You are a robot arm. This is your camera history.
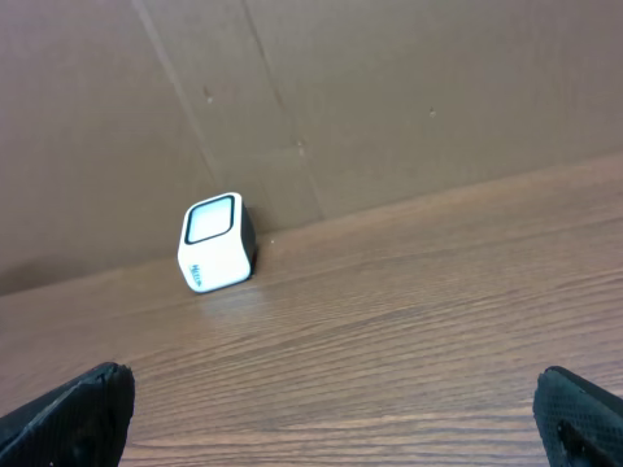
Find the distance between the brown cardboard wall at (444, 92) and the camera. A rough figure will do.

approx. 54 cm

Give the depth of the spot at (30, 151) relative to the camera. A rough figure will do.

approx. 71 cm

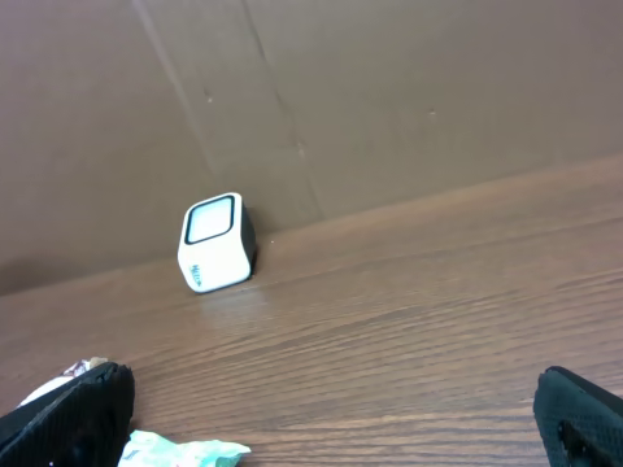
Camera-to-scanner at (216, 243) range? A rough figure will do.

approx. 55 cm

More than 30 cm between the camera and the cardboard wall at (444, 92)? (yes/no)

yes

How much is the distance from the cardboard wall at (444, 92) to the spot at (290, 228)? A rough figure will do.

approx. 30 cm

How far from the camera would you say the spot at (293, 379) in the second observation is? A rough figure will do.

approx. 37 cm

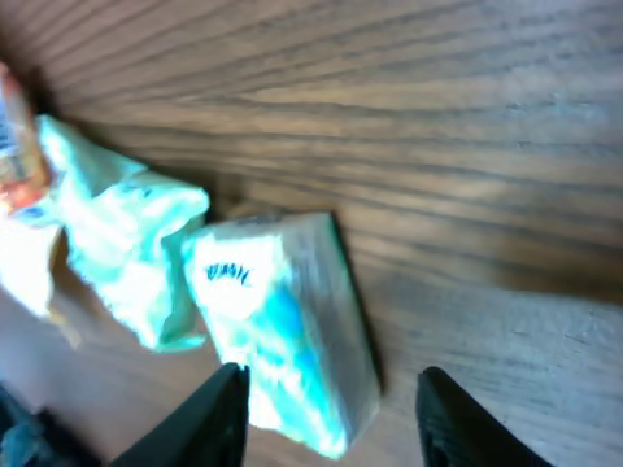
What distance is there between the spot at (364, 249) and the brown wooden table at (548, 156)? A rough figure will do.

approx. 6 cm

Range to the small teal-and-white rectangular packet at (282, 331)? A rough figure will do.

approx. 12 cm

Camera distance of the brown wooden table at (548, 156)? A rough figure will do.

approx. 9 cm

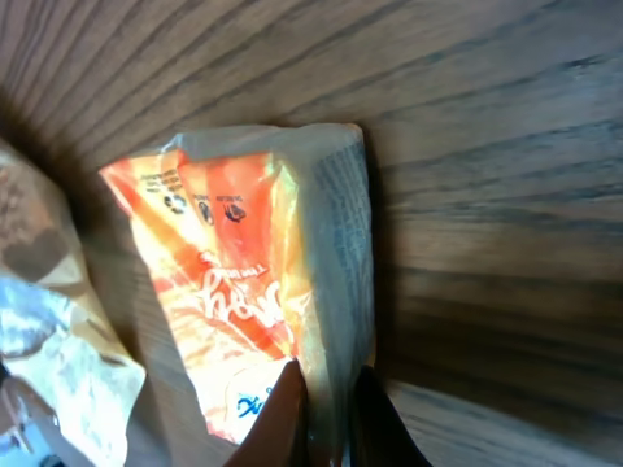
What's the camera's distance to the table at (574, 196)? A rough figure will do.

approx. 6 cm

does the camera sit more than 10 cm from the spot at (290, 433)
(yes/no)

no

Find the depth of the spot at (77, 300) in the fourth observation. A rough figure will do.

approx. 18 cm

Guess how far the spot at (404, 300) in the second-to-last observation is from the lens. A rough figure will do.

approx. 13 cm

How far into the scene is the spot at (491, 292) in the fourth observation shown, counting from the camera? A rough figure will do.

approx. 7 cm

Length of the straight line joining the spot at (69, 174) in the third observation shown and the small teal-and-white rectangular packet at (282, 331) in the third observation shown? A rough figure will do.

approx. 13 cm

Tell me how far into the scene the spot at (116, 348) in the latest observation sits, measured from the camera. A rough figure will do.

approx. 21 cm

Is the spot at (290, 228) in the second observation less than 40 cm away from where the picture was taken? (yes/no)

no

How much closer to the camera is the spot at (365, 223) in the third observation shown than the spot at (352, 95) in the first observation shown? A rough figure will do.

44 cm

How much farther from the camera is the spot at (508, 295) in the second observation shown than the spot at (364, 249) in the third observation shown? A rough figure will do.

24 cm

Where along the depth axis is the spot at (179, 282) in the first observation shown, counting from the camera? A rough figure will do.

approx. 64 cm

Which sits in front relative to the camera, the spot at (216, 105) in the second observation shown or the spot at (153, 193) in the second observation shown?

the spot at (216, 105) in the second observation shown

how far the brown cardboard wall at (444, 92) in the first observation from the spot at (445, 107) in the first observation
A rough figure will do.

approx. 2 cm

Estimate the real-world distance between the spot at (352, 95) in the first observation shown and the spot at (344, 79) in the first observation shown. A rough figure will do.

approx. 2 cm

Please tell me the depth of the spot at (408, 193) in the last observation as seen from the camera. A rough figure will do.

approx. 8 cm

